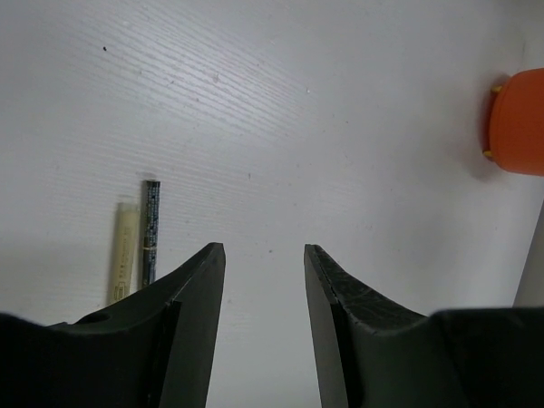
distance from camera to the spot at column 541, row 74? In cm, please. 45.4 centimetres
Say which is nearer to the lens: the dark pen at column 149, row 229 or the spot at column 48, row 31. the spot at column 48, row 31
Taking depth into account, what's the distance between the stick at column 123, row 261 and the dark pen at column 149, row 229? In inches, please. 1.1 inches
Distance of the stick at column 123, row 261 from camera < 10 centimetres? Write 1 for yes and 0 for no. 0
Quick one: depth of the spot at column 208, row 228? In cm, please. 28.4 centimetres
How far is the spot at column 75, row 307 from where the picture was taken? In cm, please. 23.8 centimetres
